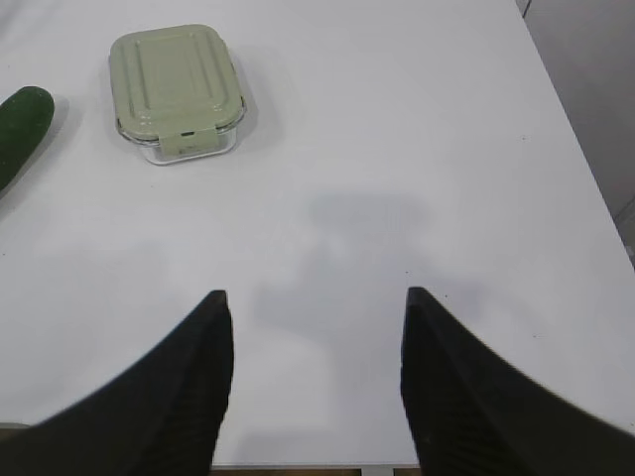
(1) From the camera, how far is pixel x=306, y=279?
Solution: Roughly 379 mm.
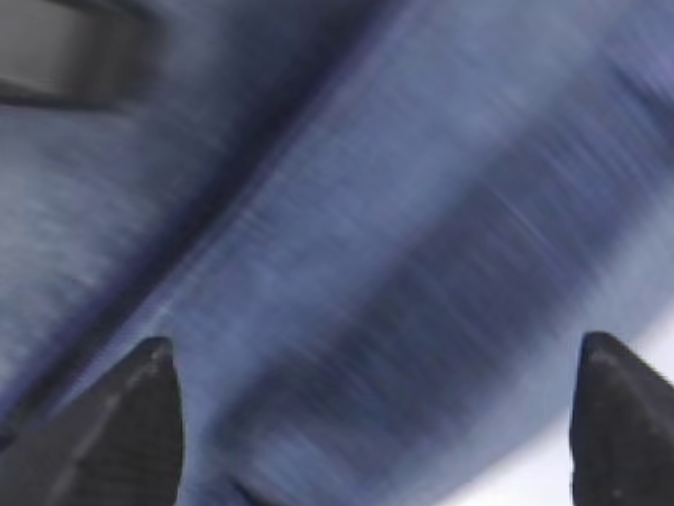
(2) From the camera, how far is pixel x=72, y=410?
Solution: Roughly 96 mm.
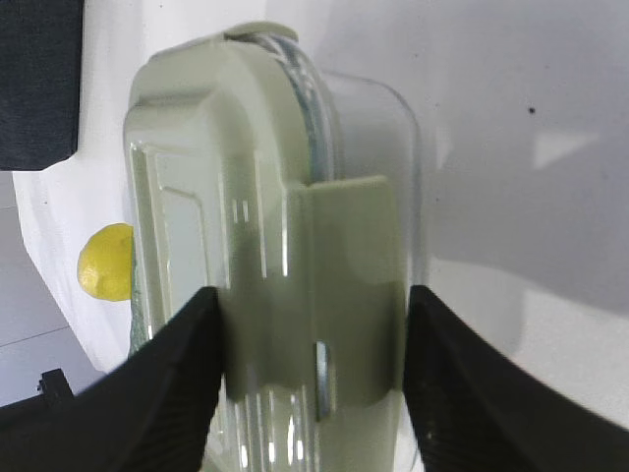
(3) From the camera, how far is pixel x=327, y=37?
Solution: Roughly 172 mm.
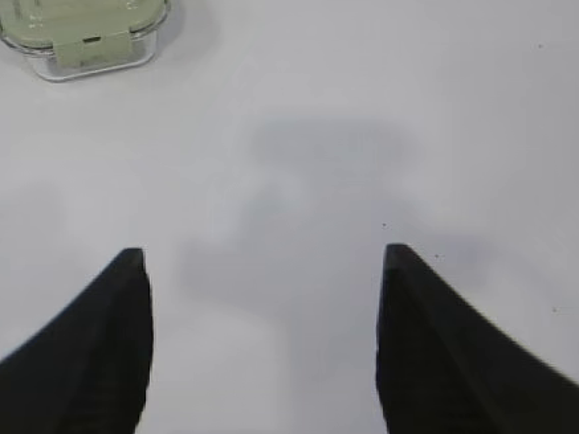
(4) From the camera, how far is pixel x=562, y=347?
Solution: Roughly 359 mm.
